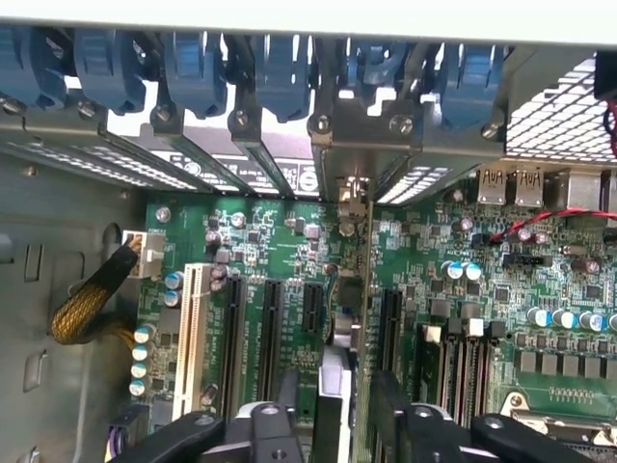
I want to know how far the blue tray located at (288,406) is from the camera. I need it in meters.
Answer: blue tray not visible
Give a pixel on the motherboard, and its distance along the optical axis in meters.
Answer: (259,251), 0.206 m
